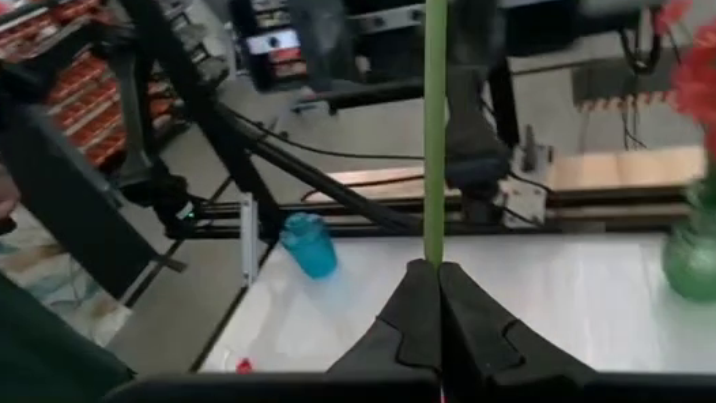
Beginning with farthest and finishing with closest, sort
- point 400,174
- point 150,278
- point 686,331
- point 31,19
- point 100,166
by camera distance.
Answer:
point 100,166
point 31,19
point 150,278
point 400,174
point 686,331

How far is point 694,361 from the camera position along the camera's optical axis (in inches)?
15.44

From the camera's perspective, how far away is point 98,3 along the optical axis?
3.585 meters

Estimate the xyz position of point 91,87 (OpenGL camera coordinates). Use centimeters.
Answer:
(-207.4, 88.9, -358.9)

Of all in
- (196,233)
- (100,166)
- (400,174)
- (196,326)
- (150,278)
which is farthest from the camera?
(100,166)

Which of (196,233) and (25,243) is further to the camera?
(25,243)

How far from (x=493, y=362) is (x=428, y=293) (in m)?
0.025

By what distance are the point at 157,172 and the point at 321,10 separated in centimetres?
71.7

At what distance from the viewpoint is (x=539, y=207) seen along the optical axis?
1.948 ft

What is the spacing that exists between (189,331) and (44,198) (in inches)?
36.96

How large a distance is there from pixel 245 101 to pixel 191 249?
5.848 ft

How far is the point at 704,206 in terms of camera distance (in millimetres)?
379

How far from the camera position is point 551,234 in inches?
22.63

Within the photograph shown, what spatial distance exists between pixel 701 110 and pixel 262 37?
0.889 feet

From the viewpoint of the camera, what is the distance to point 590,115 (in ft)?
6.893

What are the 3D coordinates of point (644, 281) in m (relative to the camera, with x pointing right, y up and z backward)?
(0.330, -0.092, -0.474)

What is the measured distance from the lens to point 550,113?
2236 mm

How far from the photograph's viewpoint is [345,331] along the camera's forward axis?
1.894ft

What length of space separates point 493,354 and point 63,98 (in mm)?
4078

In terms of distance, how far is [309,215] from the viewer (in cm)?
65.5

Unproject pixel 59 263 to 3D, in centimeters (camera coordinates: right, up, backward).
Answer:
(-144.2, -30.1, -221.9)

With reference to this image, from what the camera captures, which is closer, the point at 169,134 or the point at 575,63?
the point at 575,63

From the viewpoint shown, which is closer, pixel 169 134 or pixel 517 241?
pixel 517 241
